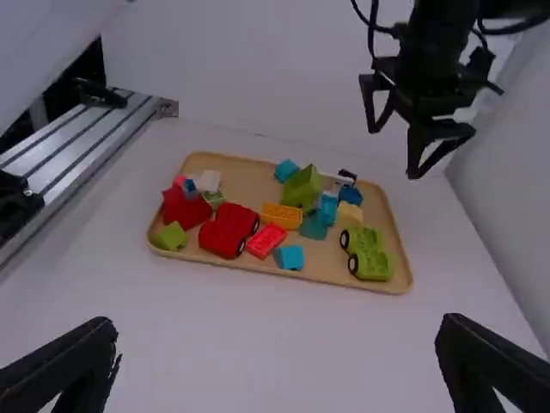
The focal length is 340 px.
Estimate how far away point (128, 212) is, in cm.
49.4
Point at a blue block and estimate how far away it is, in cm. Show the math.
Pixel: (289, 257)
Edge pixels: (274, 257), (303, 257)
Apparent size = 303 - 274 = 29 px
True size ~ 4.0 cm
Depth = focal length * true size / apparent size = 340 * 4.0 / 29 = 46.9 cm
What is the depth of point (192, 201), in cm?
49.5
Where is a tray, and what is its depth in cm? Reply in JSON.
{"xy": [249, 184], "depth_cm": 59.8}
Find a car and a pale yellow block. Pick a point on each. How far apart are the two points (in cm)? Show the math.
Car: pixel (224, 234), depth ~ 45.7 cm
Pale yellow block: pixel (350, 214), depth ~ 55.4 cm
Difference across the image ~ 19.3 cm
Depth difference = 55.4 - 45.7 = 9.7 cm
Distance = sqrt(difference across the image**2 + depth difference**2) = sqrt(19.3**2 + 9.7**2) = 21.6 cm
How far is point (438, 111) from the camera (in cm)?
32.3
